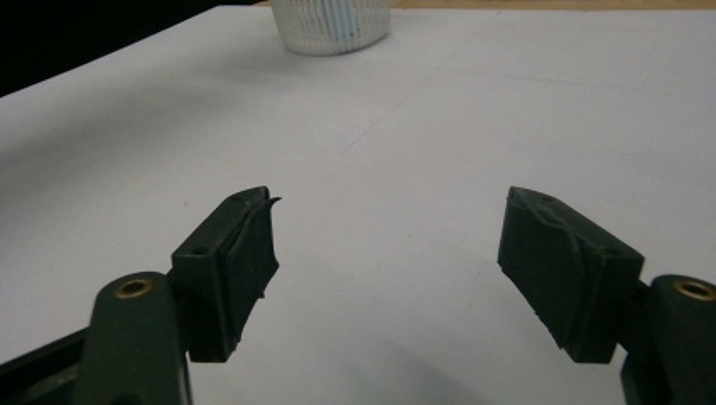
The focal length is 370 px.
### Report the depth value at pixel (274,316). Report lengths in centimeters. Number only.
15.8

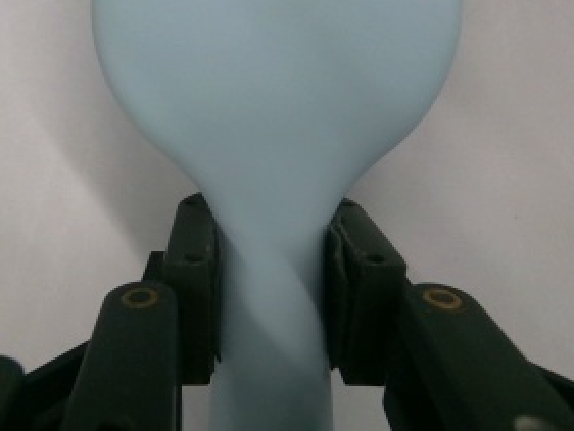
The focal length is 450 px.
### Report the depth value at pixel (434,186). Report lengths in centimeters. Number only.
13.5

